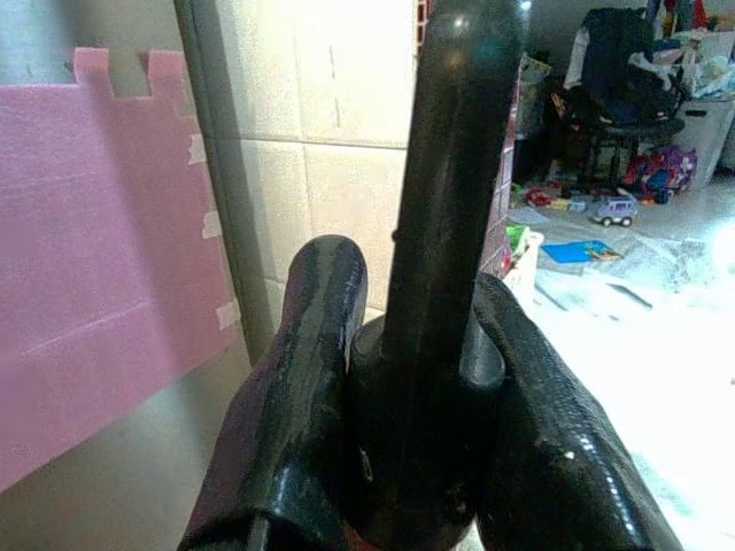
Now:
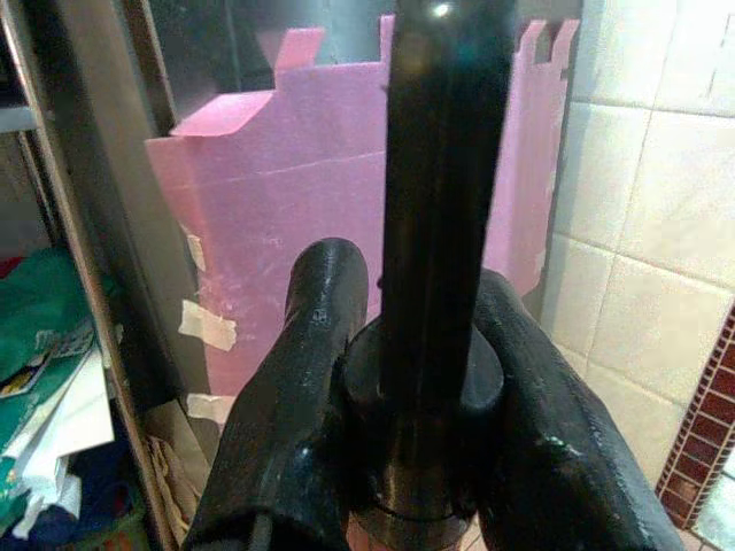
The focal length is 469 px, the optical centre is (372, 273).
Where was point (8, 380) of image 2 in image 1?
out of view
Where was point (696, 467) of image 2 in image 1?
hidden
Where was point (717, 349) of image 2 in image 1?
hidden
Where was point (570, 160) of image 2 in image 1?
[253, 198]
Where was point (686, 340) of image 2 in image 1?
hidden
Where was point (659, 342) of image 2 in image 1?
hidden
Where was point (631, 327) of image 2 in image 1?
hidden
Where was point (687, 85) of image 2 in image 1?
[322, 117]
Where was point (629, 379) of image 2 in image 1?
hidden
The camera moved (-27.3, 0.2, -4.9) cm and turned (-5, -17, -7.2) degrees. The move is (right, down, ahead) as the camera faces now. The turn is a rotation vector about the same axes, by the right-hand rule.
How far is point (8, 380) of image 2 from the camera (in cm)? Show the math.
In image 1: out of view, so can't triangulate
Depth by eye: about 58.8 cm
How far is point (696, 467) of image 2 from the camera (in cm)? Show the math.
In image 1: hidden, so can't triangulate
Depth by eye: about 79.8 cm
